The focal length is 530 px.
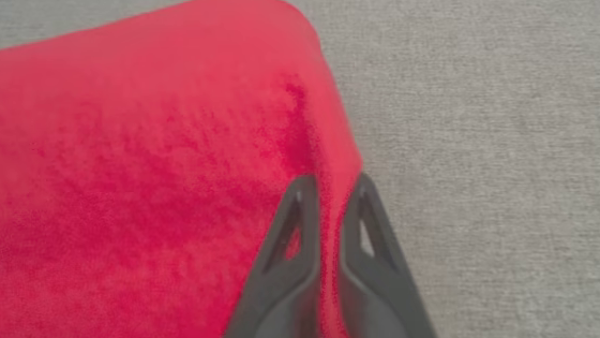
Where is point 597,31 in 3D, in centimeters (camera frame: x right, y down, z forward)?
(13.1, -6.0, 22.4)

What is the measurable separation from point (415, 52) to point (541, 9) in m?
0.07

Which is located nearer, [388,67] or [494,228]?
[494,228]

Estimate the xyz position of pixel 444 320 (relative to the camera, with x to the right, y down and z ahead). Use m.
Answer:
(0.042, 0.044, 0.156)

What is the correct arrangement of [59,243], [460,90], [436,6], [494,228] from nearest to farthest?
[59,243] < [494,228] < [460,90] < [436,6]

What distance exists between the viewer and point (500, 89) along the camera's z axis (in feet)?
0.67

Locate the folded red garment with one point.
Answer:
[11,228]

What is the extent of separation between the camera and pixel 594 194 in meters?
0.18

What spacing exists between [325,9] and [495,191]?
0.11m

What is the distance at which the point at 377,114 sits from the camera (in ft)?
0.65

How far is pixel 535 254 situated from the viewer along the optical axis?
0.546 feet

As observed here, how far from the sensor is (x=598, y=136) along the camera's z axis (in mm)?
191

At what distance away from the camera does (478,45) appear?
0.22 m

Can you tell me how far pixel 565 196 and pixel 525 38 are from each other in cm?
8.0

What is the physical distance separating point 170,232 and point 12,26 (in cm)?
16.0

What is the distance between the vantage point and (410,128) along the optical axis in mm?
195

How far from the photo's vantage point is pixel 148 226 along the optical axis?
0.450ft
